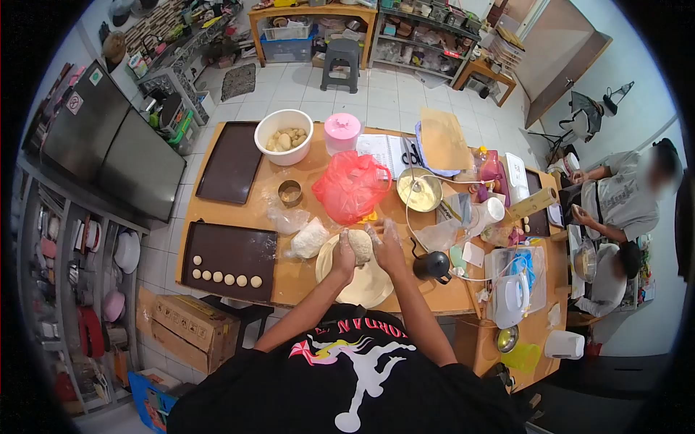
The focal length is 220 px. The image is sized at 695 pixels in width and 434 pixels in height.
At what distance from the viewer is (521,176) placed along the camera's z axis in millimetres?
794

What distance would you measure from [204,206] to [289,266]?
0.41 m

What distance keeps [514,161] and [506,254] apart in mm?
461

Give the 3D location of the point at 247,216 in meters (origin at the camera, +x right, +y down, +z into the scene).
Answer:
(-0.370, -0.032, 0.722)

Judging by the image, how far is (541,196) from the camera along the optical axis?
58.0cm

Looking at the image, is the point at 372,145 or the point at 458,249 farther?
the point at 372,145

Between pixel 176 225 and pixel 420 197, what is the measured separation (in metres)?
1.78

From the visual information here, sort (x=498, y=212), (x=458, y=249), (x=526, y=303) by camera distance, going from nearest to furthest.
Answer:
1. (x=526, y=303)
2. (x=498, y=212)
3. (x=458, y=249)

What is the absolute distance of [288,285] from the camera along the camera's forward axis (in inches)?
26.88

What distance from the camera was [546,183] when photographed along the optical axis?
35.61 inches

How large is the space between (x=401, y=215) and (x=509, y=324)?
574mm

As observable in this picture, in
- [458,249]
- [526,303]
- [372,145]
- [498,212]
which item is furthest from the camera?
[372,145]

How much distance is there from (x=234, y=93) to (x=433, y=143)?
208.4 centimetres

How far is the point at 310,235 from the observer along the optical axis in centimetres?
68.6

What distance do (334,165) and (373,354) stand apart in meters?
0.56

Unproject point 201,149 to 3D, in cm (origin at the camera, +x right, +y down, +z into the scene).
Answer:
(-133.1, -66.6, 154.3)

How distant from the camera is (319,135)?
82.6 cm

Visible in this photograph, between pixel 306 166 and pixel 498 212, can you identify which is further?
pixel 306 166

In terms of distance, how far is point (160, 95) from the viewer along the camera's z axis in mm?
1061

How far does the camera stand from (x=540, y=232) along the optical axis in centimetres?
84.3

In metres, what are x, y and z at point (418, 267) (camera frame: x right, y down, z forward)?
(0.222, 0.144, 0.721)

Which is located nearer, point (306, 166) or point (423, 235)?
point (423, 235)

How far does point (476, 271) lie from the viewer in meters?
0.75
